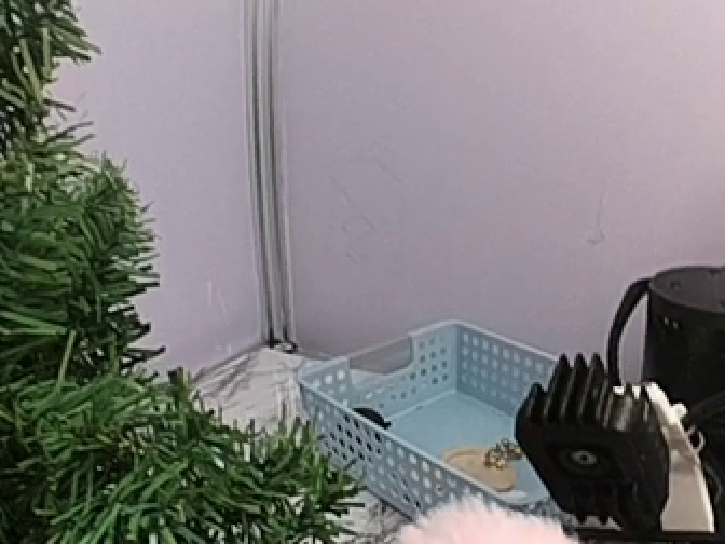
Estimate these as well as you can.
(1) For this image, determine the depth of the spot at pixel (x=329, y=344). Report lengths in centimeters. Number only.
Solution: 102
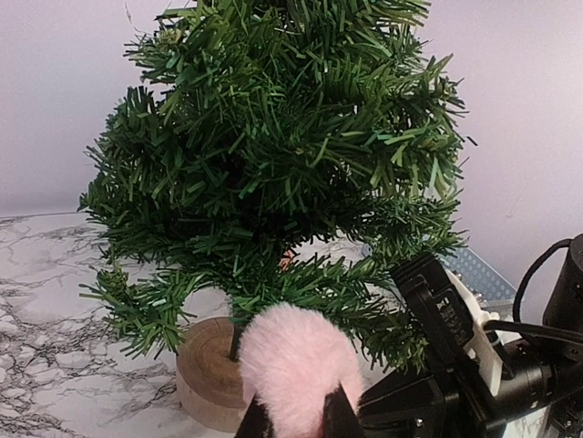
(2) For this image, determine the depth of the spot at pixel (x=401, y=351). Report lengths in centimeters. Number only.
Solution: 17
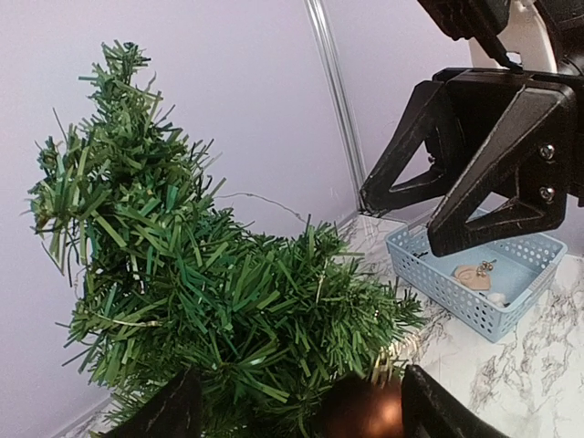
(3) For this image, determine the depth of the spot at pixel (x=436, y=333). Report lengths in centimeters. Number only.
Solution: 44
